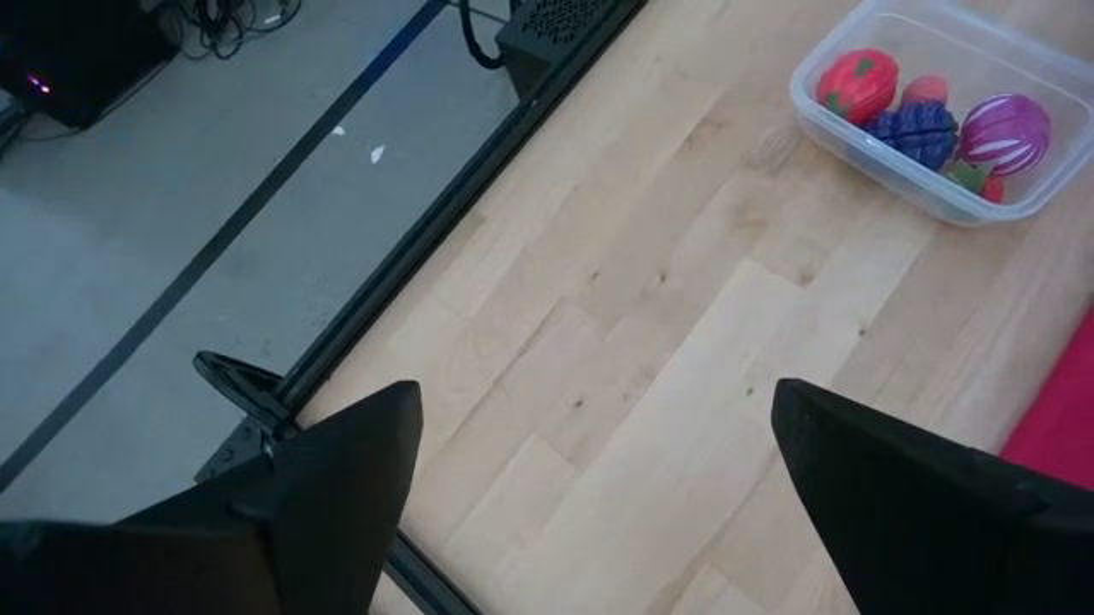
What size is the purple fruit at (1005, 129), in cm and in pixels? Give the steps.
Actual size ~ 5.2 cm
Endpoints: (1005, 94), (1005, 175)
Size in the image = 175 - 94 = 81 px
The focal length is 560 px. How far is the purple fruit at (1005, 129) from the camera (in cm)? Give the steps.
Depth = focal length * actual size / size in the image = 560 * 5.2 / 81 = 36.0 cm
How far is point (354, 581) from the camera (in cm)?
8.0
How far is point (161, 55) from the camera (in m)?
1.98
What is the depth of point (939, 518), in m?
0.07
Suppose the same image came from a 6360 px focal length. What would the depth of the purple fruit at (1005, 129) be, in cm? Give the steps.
Depth = focal length * actual size / size in the image = 6360 * 5.2 / 81 = 408.3 cm
